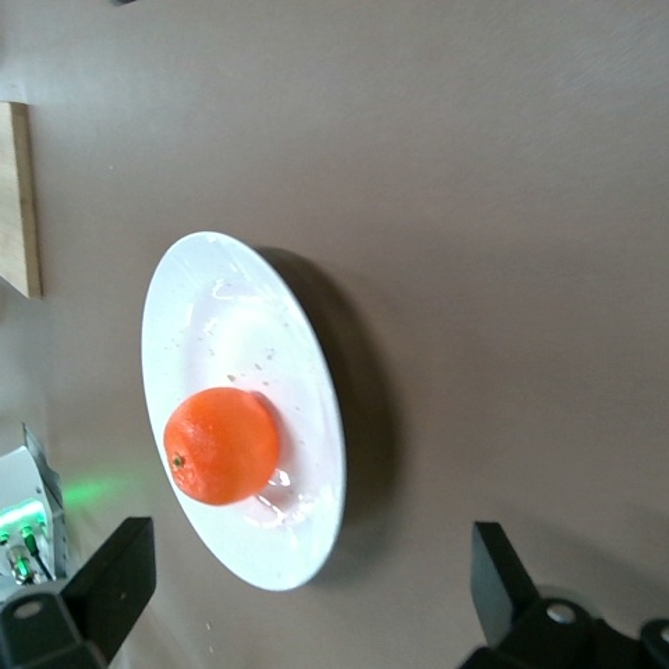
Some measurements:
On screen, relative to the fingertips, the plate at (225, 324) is higher.
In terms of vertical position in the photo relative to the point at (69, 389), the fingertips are further down.
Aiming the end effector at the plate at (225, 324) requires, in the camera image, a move up.
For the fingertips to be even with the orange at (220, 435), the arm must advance 14.9 centimeters.
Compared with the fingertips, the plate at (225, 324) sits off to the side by 7.4 centimeters to the left.
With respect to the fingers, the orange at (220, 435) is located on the left.
